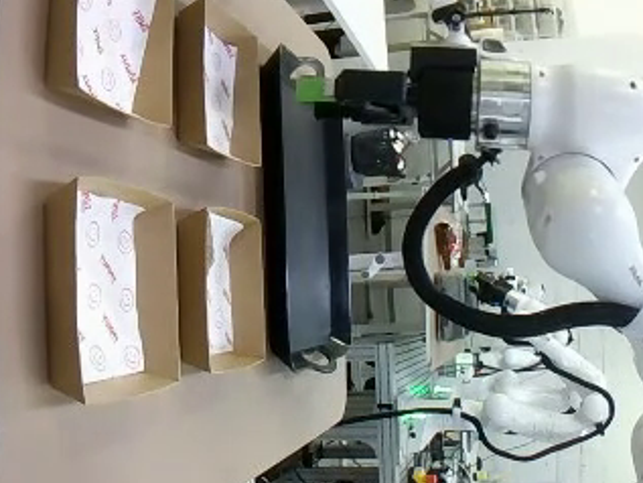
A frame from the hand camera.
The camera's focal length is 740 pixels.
* **the point at (228, 410) distance to camera (centimeters):** 70
* **the point at (360, 435) camera depth (centimeters):** 247
* **camera depth of the point at (587, 37) (centimeters):** 430
* **point-to-point distance the point at (575, 258)–the point at (155, 335) (centimeters):** 36
* **straight-line distance the point at (299, 272) to the point at (431, 126) (centimeters):** 31
* **which nearer the point at (299, 272) vs the point at (575, 258):** point at (575, 258)
